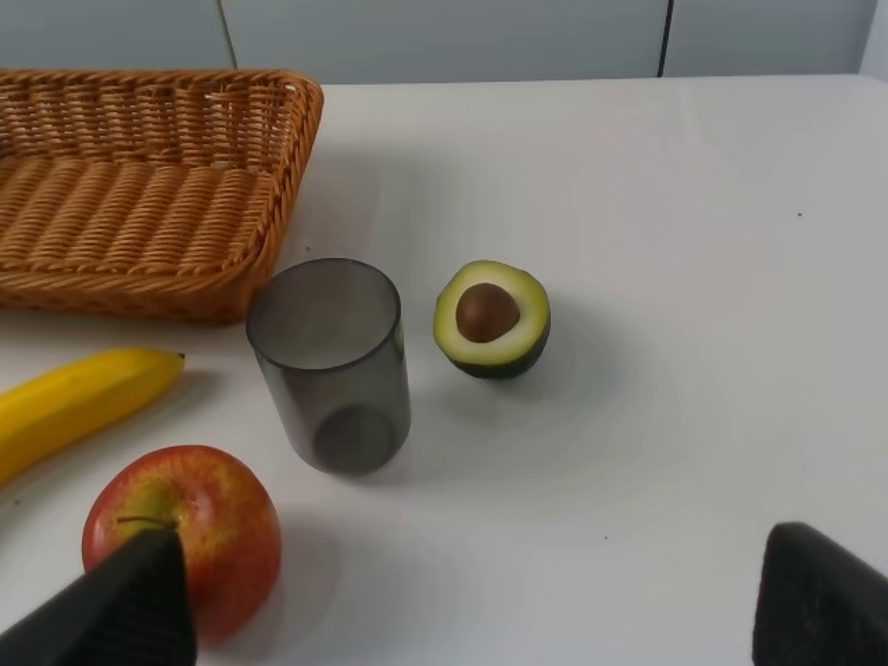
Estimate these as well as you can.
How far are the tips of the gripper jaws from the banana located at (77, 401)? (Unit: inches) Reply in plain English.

roughly 14 inches

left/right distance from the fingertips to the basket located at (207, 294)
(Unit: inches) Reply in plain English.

Just about 5 inches left.

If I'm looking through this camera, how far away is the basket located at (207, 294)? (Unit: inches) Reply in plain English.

19 inches, roughly.

